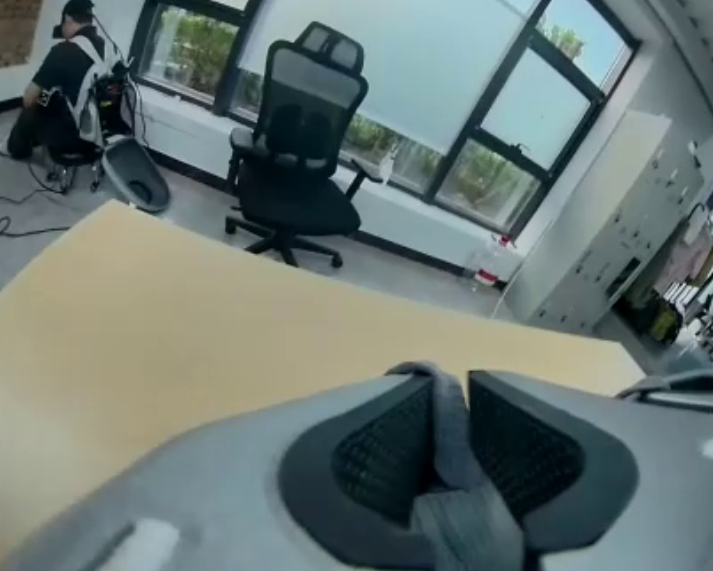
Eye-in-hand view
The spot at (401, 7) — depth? Estimated at 115.3 centimetres.
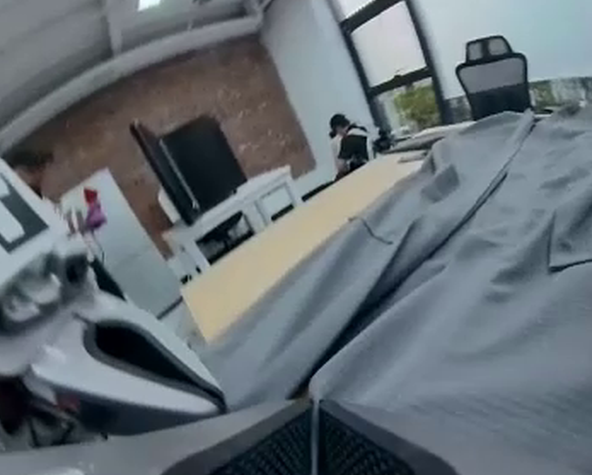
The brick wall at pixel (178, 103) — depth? Estimated at 290.8 centimetres.
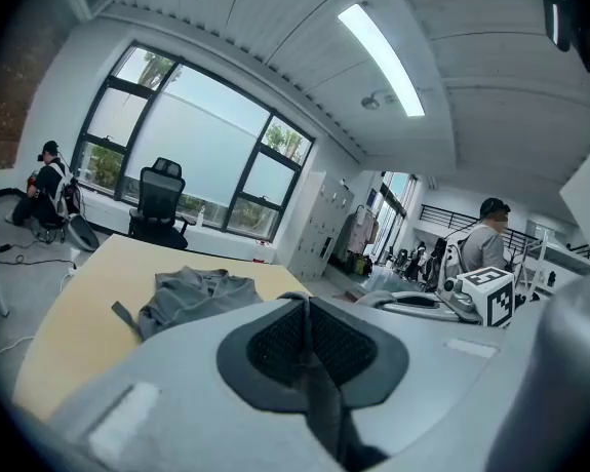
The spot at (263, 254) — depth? Estimated at 244.2 centimetres.
